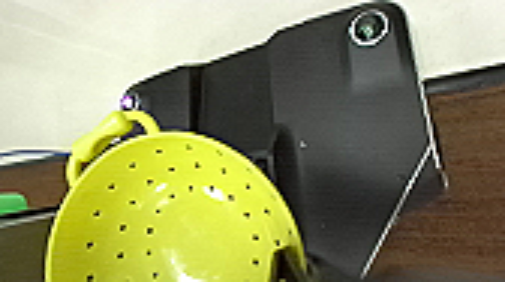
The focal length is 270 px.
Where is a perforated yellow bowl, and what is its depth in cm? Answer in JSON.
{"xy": [175, 214], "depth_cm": 15.5}
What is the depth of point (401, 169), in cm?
37.1
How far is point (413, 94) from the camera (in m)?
0.381
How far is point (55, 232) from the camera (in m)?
0.137
